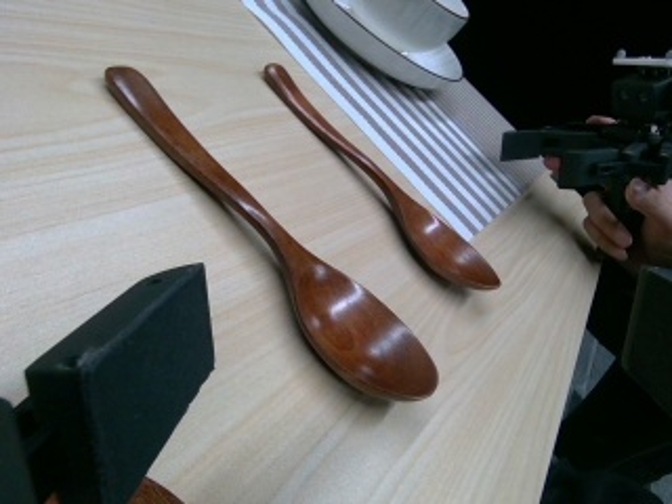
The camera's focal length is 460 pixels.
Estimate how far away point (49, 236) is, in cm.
13.7
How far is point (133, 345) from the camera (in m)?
0.06
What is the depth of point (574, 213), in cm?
47.1
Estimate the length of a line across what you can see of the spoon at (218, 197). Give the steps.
Real size ≈ 17.9 cm
Edge pixels: (107, 86), (419, 398)
Size in the image = √((419 - 107)² + (398 - 86)²) = 441 px
